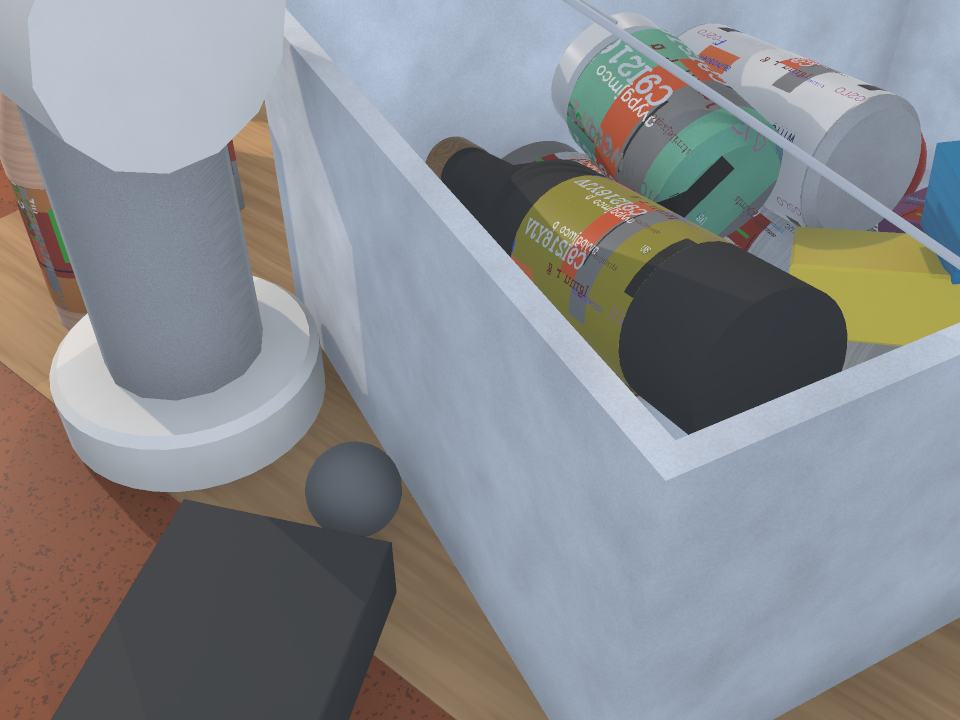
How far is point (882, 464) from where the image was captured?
0.918ft

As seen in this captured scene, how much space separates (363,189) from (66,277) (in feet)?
0.69

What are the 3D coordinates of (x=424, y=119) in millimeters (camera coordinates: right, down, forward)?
(-27, -116, 495)

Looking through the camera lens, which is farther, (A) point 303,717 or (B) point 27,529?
(B) point 27,529

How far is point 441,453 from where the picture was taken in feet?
1.26

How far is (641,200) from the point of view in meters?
0.37

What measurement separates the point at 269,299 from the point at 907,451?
0.31 metres

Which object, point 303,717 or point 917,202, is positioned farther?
point 917,202

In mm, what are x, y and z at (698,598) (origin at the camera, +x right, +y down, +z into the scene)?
(59, 64, 277)

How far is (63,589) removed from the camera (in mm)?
413

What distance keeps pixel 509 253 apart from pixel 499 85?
14.4cm

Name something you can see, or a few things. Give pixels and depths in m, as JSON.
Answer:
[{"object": "bottle", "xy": [651, 286], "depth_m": 0.326}]

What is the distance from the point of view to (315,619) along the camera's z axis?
36.2 centimetres

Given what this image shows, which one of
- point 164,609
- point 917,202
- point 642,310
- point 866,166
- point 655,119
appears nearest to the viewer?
point 642,310

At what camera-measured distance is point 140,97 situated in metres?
0.33

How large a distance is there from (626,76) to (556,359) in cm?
19.1

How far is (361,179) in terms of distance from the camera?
1.200ft

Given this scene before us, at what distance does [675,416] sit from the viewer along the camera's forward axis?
1.050ft
